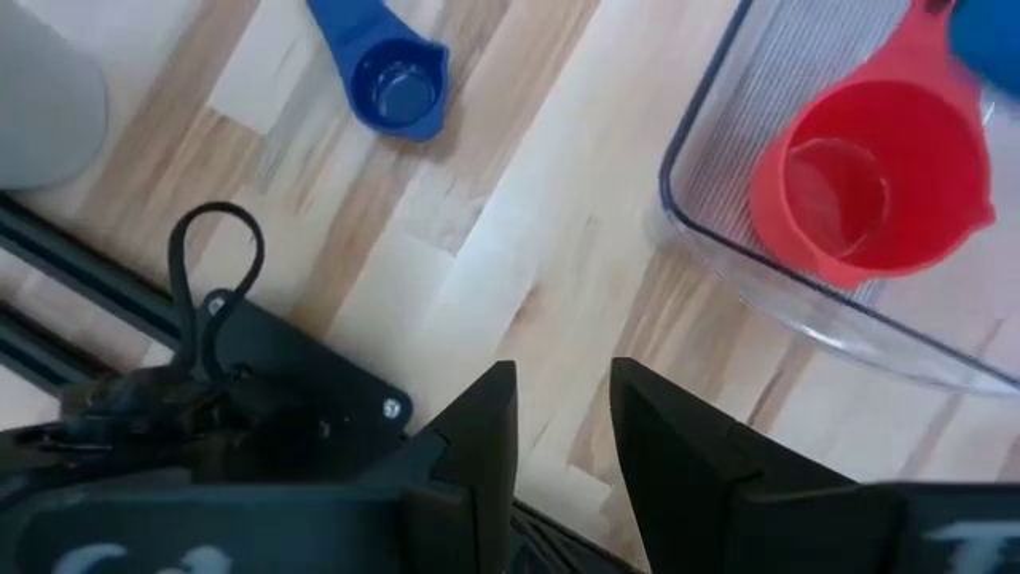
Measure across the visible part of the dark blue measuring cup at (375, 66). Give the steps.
Physical size ≈ 5.1 cm
Edges: (343, 80), (433, 42)
Apparent size = √((433 - 343)² + (80 - 42)²) = 98 px
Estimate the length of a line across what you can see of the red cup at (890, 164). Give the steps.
Physical size ≈ 8.2 cm
Edges: (823, 94), (964, 240)
Apparent size = √((964 - 823)² + (240 - 94)²) = 203 px
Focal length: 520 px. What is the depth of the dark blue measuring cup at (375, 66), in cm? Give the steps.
Depth = focal length · physical size / apparent size = 520 · 5.1 / 98 = 27.1 cm
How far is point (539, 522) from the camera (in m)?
0.26
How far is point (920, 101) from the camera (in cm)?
21.2
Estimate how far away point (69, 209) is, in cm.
30.2
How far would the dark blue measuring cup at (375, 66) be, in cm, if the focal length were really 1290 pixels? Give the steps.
Depth = focal length · physical size / apparent size = 1290 · 5.1 / 98 = 67.1 cm
